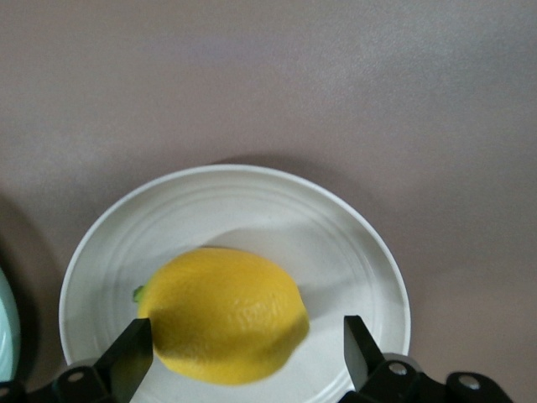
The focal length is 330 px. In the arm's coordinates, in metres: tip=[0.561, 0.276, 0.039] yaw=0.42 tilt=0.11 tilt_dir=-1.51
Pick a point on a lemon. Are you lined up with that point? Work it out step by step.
Lemon: at (222, 316)
Going straight down, the gripper lands at: (249, 321)
Error right in the image ≈ -0.008 m
Error up in the image ≈ 0.019 m
Image right, in the arm's axes = (cos(yaw), sin(yaw)) = (cos(0.42), sin(0.42)) = (0.913, 0.408)
Image up, in the arm's axes = (-sin(yaw), cos(yaw)) = (-0.408, 0.913)
Move = error right × image right + error up × image up = -0.008 × (0.913, 0.408) + 0.019 × (-0.408, 0.913) = (-0.015, 0.014) m
Goal = tip + move = (0.561, 0.276) + (-0.015, 0.014) = (0.546, 0.290) m
Distance to move = √((-0.015)² + 0.014²) = 0.021 m
Lined up (within 0.02 m)? 0.021 ≥ 0.02, so no
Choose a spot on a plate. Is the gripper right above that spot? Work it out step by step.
Plate: at (252, 189)
Going straight down, the gripper lands at: (249, 321)
Error right in the image ≈ 0.001 m
Error up in the image ≈ 0.062 m
Image right, in the arm's axes = (cos(yaw), sin(yaw)) = (cos(0.42), sin(0.42)) = (0.913, 0.408)
Image up, in the arm's axes = (-sin(yaw), cos(yaw)) = (-0.408, 0.913)
Move = error right × image right + error up × image up = 0.001 × (0.913, 0.408) + 0.062 × (-0.408, 0.913) = (-0.024, 0.057) m
Goal = tip + move = (0.561, 0.276) + (-0.024, 0.057) = (0.537, 0.333) m
Distance to move = √((-0.024)² + 0.057²) = 0.062 m
Lined up (within 0.02 m)? 0.062 ≥ 0.02, so no
